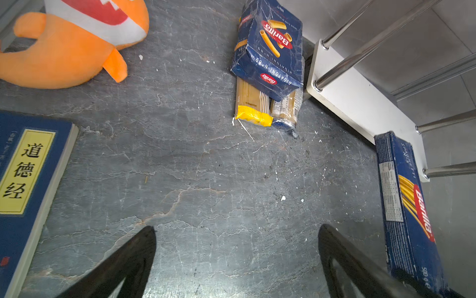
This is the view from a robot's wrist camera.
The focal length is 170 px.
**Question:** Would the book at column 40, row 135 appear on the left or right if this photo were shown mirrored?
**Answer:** Right

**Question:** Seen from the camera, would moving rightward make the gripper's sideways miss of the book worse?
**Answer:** Yes

